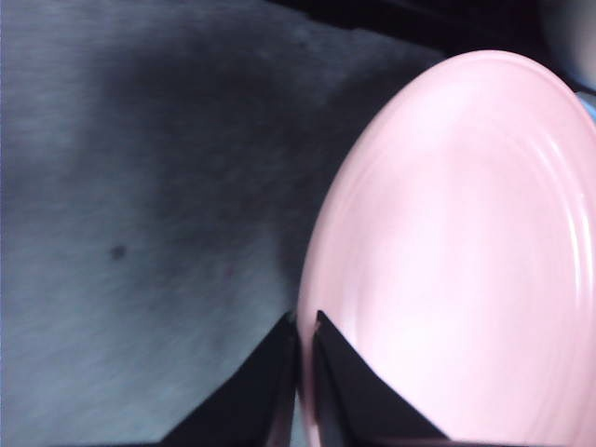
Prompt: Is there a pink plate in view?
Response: yes

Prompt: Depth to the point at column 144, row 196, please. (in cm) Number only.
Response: 17.0

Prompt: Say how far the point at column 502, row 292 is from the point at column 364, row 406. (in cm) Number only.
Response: 16.5

